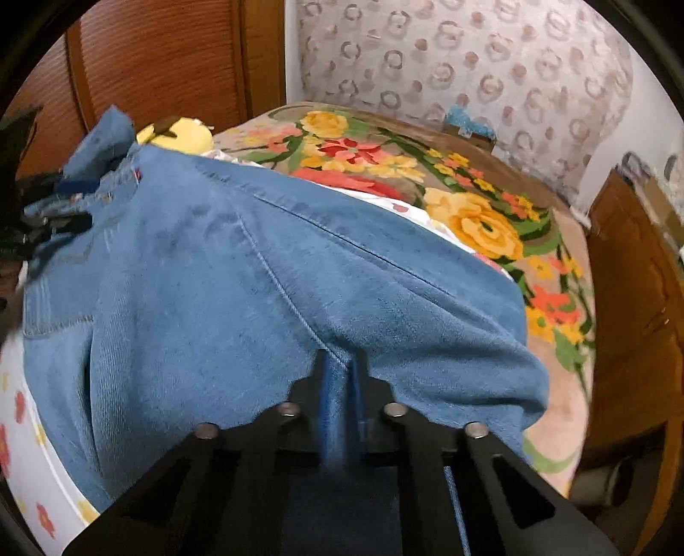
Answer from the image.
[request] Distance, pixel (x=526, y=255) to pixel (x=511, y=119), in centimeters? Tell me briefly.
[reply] My estimate is 120.8 centimeters.
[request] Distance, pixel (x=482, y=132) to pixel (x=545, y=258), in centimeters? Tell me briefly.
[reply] My estimate is 106.2 centimeters.
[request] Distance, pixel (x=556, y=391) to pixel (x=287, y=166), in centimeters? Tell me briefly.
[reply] My estimate is 93.7 centimeters.
